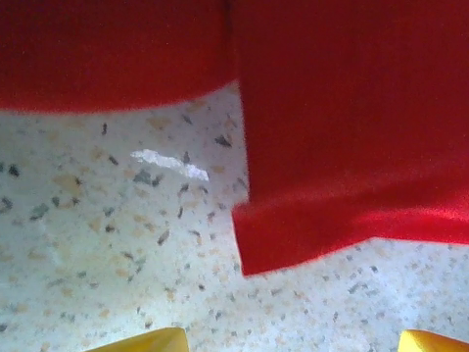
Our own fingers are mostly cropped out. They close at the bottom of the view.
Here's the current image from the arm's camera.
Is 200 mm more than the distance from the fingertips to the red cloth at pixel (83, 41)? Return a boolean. true
